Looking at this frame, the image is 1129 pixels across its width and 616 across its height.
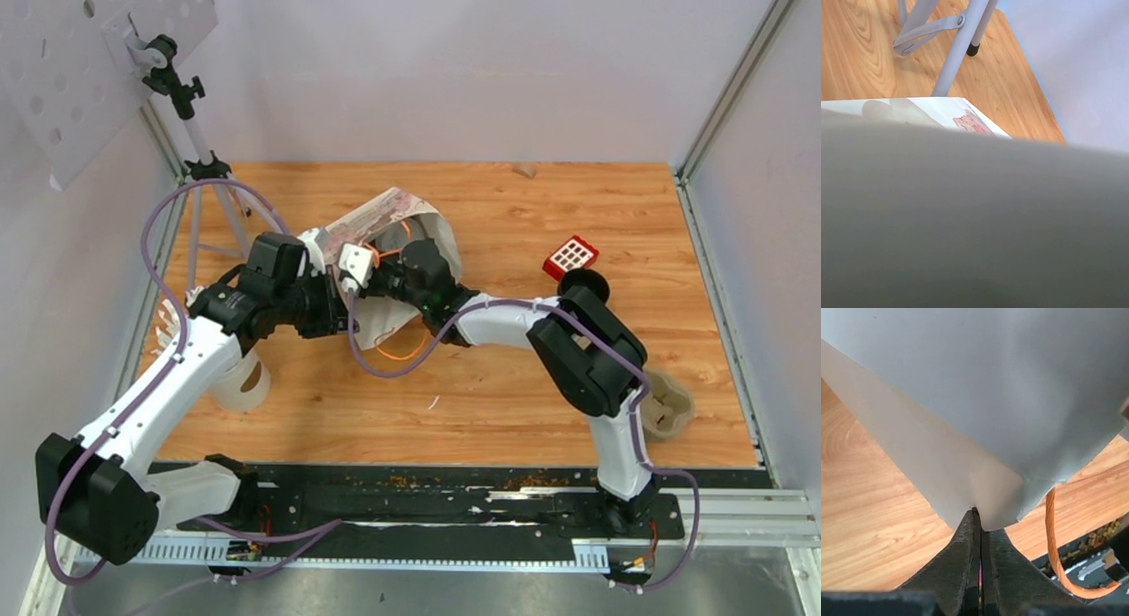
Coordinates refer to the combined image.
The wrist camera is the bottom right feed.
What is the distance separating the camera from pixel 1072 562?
0.45m

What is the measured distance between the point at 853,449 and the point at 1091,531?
29.9 centimetres

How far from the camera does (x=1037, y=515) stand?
398 mm

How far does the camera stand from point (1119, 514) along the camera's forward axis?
46.8 centimetres

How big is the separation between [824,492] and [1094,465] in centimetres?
27.6

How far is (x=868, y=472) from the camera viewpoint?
0.30 meters

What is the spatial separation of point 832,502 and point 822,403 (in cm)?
7.1

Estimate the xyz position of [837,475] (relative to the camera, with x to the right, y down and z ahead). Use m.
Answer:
(-0.099, 0.010, 0.286)

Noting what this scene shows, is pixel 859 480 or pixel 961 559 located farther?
pixel 859 480

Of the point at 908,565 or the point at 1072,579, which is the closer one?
the point at 908,565

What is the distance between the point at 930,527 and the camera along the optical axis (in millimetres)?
336

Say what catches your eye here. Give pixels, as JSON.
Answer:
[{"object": "white bag", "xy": [975, 359]}]

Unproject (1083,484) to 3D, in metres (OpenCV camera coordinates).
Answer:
(0.117, 0.025, 0.422)

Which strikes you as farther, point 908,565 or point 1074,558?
point 1074,558

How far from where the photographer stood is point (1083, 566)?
0.46 m

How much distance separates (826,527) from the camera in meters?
0.29

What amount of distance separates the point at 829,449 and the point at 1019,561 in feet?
0.72

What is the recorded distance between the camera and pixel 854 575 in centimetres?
31.1
